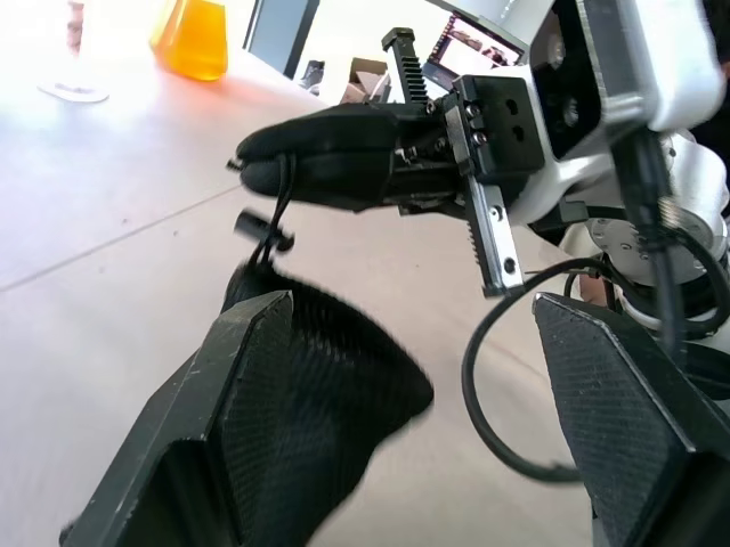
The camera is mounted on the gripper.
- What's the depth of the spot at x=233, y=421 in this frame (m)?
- Roughly 0.064 metres
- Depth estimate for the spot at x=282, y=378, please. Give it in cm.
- Roughly 8.8 centimetres
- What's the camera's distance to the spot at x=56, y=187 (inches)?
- Roughly 12.5 inches
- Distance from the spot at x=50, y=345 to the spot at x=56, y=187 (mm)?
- Roughly 141 millimetres
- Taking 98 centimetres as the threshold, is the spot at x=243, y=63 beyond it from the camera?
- No
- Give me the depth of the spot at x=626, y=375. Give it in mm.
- Roughly 68 millimetres
